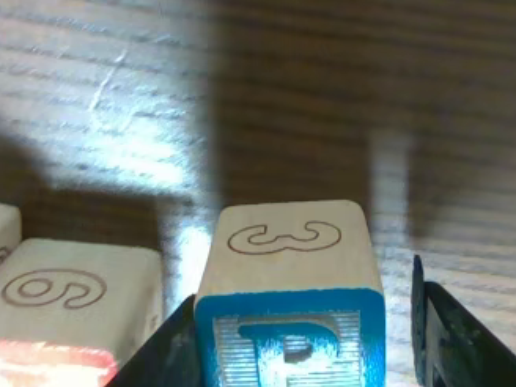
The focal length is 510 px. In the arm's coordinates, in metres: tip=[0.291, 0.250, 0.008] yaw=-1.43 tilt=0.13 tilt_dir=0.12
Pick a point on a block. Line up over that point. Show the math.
Block: pixel (288, 310)
Where the gripper would land: (302, 336)
Gap right in the image ~ -0.002 m
Gap up in the image ~ 0.014 m
Image right, in the arm's axes = (cos(yaw), sin(yaw)) = (cos(-1.43), sin(-1.43)) = (0.140, -0.990)
Image up, in the arm's axes = (-sin(yaw), cos(yaw)) = (0.990, 0.140)
Move = gap right * image right + gap up * image up = -0.002 * (0.140, -0.990) + 0.014 * (0.990, 0.140) = (0.014, 0.004) m
Goal = tip + move = (0.291, 0.250) + (0.014, 0.004) = (0.305, 0.254) m
Distance to move = sqrt(0.014**2 + 0.004**2) = 0.015 m
Lined up before moving (within 0.02 m)? 0.015 < 0.02, so yes
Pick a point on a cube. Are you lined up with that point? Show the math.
Cube: pixel (58, 318)
Where the gripper would land: (302, 336)
Gap right in the image ~ -0.040 m
Gap up in the image ~ 0.009 m
Image right, in the arm's axes = (cos(yaw), sin(yaw)) = (cos(-1.43), sin(-1.43)) = (0.140, -0.990)
Image up, in the arm's axes = (-sin(yaw), cos(yaw)) = (0.990, 0.140)
Move = gap right * image right + gap up * image up = -0.040 * (0.140, -0.990) + 0.009 * (0.990, 0.140) = (0.003, 0.041) m
Goal = tip + move = (0.291, 0.250) + (0.003, 0.041) = (0.294, 0.291) m
Distance to move = sqrt(0.003**2 + 0.041**2) = 0.041 m
Lined up (within 0.02 m)? 0.041 >= 0.02, so no
